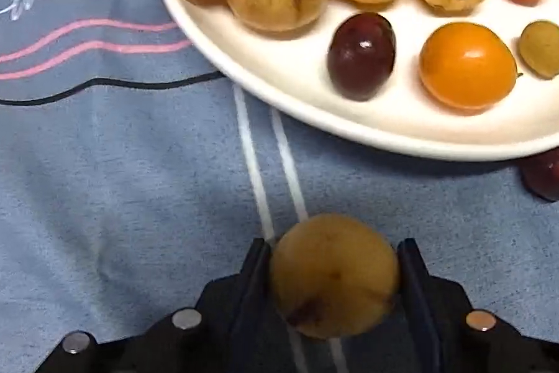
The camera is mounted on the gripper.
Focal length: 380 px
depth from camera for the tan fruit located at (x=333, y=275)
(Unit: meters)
~0.101 meters
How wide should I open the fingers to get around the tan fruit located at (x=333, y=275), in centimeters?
~3.8 centimeters
